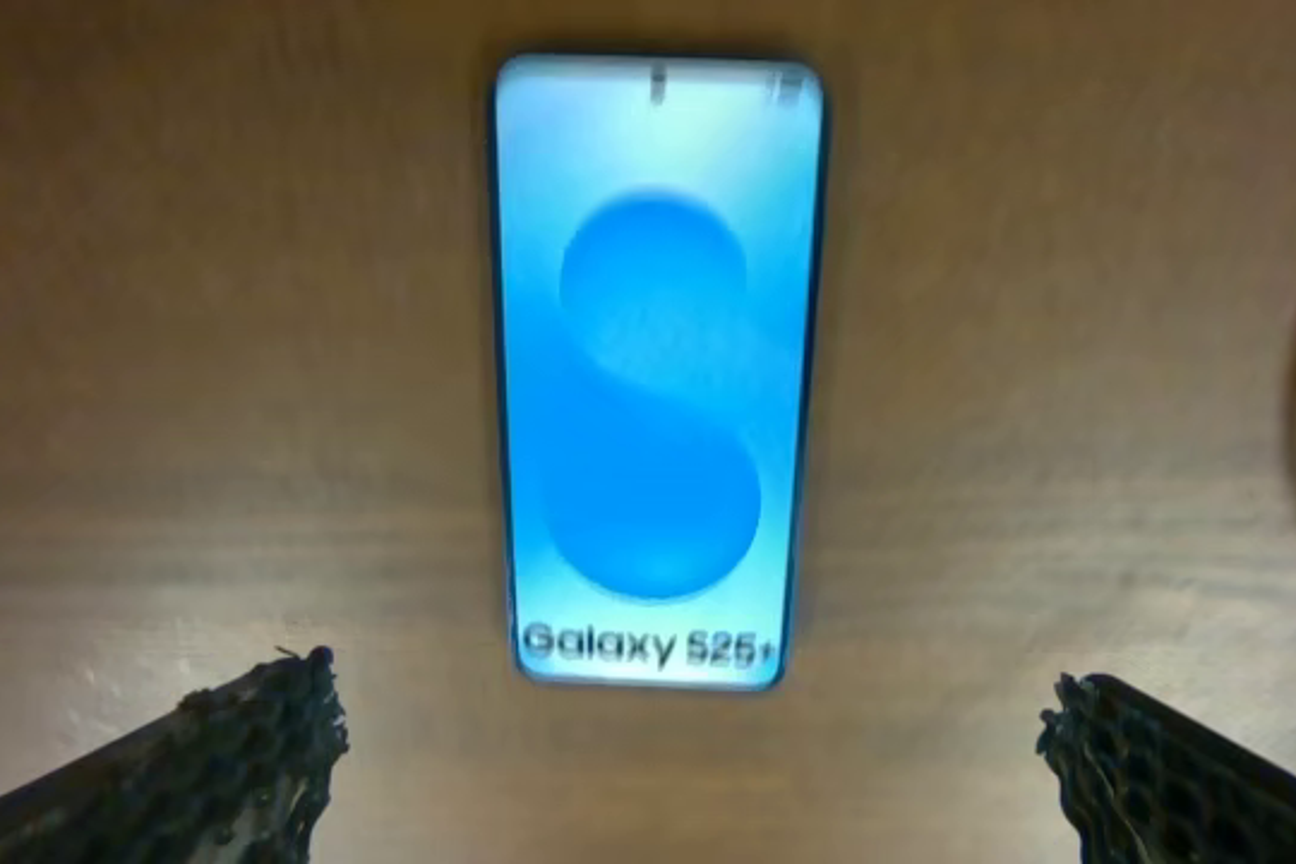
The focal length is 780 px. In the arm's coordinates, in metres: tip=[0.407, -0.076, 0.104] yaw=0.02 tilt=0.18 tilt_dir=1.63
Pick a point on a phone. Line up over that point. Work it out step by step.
Phone: pixel (656, 166)
Going straight down, the gripper lands at: (710, 455)
Error right in the image: about -0.013 m
Error up in the image: about 0.068 m
Image right, in the arm's axes = (cos(yaw), sin(yaw)) = (cos(0.02), sin(0.02)) = (1.000, 0.020)
Image up, in the arm's axes = (-sin(yaw), cos(yaw)) = (-0.020, 1.000)
Move = error right * image right + error up * image up = -0.013 * (1.000, 0.020) + 0.068 * (-0.020, 1.000) = (-0.014, 0.068) m
New position = tip + move = (0.407, -0.076) + (-0.014, 0.068) = (0.393, -0.008) m
Length of the move = sqrt((-0.014)^2 + 0.068^2) = 0.069 m
Lined up to begin with (within 0.02 m)? 0.069 >= 0.02, so no
